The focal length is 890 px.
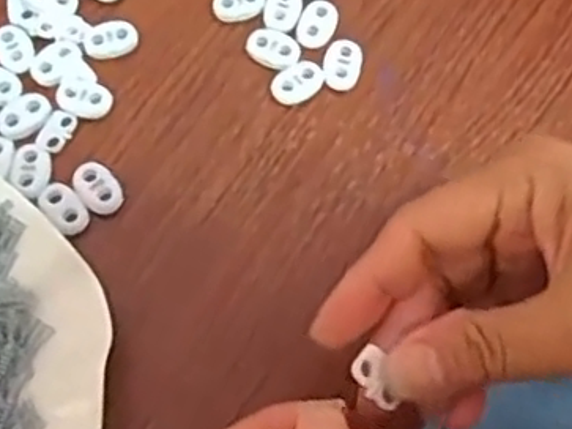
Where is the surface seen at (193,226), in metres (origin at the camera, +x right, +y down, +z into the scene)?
(-0.036, 0.005, 0.347)

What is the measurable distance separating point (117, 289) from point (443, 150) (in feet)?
0.457

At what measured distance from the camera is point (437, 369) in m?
0.260

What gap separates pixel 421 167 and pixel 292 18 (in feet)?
0.278

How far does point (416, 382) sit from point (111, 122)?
0.560 ft

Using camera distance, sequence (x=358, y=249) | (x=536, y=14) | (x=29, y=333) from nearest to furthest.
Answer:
(x=29, y=333), (x=358, y=249), (x=536, y=14)

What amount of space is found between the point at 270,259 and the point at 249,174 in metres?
0.036

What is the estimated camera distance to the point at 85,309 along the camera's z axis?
12.35 inches

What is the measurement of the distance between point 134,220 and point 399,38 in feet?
0.450

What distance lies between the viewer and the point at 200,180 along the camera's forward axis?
353 mm

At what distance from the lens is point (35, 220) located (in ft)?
1.057

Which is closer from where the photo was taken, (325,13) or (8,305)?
(8,305)

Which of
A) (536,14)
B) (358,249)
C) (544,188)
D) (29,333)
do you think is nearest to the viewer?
(544,188)

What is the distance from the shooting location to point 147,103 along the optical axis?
0.366 metres

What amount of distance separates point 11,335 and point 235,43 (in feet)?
0.496

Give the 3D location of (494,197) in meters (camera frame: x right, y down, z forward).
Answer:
(0.061, -0.005, 0.264)

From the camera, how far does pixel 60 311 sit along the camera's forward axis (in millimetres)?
314

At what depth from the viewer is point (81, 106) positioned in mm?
358

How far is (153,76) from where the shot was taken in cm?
37.0

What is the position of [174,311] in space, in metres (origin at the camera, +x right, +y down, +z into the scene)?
(-0.042, 0.037, 0.339)

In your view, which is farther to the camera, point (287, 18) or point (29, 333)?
point (287, 18)

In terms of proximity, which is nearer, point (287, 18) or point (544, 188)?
point (544, 188)

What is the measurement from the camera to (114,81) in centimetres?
36.7
